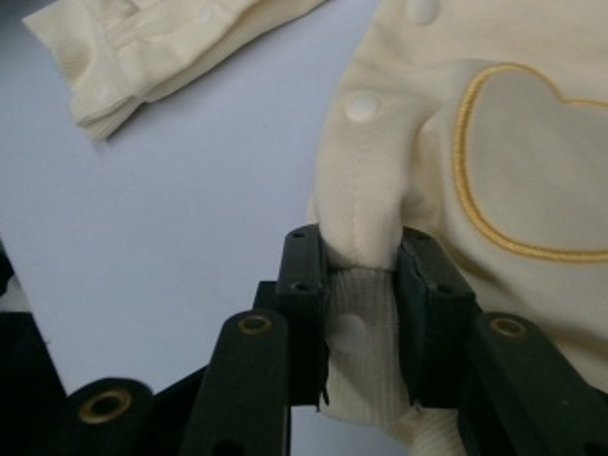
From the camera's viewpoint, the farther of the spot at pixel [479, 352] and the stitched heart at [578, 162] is the stitched heart at [578, 162].
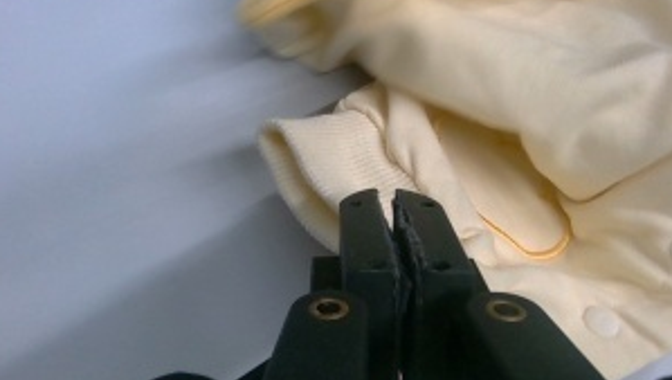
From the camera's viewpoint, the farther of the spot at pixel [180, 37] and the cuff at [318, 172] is the spot at pixel [180, 37].
